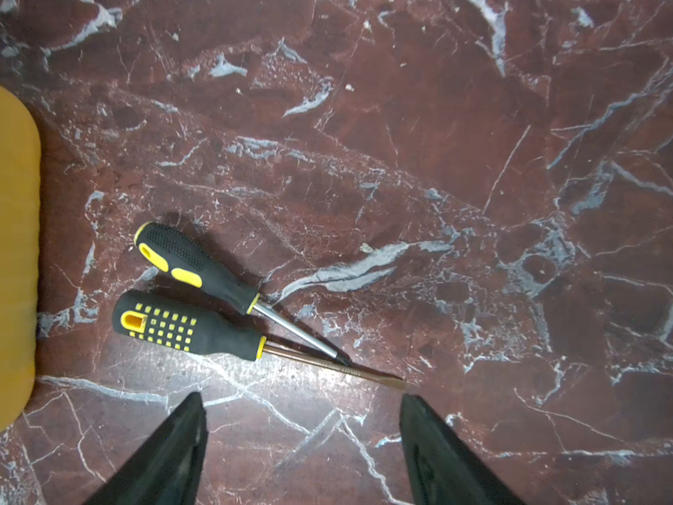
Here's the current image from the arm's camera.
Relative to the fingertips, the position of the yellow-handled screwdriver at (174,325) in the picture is higher.
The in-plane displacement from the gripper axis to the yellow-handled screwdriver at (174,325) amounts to 0.077 m left and 0.027 m down.
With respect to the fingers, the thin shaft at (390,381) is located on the right.
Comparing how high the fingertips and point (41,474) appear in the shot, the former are higher.
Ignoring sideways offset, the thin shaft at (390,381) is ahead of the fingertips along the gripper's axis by 0.070 m.
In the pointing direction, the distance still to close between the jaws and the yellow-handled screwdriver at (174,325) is 0.071 m.
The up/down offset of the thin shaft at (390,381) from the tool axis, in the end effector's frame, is 0.070 m down.
